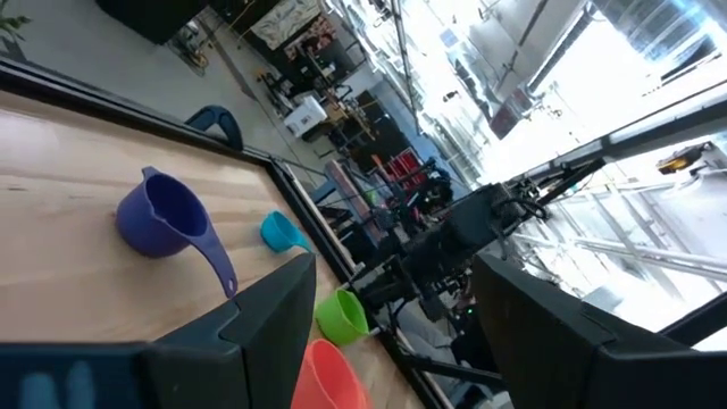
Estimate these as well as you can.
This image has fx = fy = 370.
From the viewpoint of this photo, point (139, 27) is 2.91 meters away.
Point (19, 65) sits 0.33 meters from the camera.
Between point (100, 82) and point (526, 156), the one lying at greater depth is point (526, 156).
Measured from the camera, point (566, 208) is 4.60 meters away.
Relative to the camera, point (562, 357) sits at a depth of 0.07 meters.
